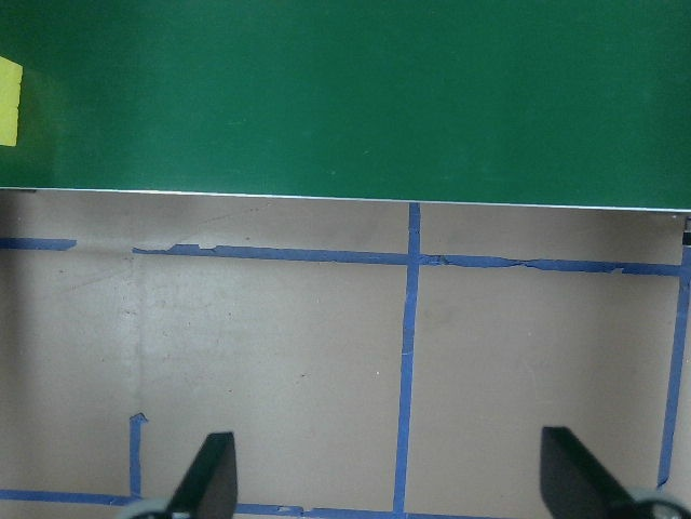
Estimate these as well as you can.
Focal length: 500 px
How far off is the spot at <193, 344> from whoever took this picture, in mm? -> about 457 millimetres
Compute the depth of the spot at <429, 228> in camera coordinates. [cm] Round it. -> about 44 centimetres
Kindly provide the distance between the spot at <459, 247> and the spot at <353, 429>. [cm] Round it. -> about 19 centimetres
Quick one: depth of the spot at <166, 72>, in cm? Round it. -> about 36 centimetres
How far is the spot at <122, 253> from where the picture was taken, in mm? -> about 450 millimetres
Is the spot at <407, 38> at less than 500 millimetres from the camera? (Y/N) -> Y
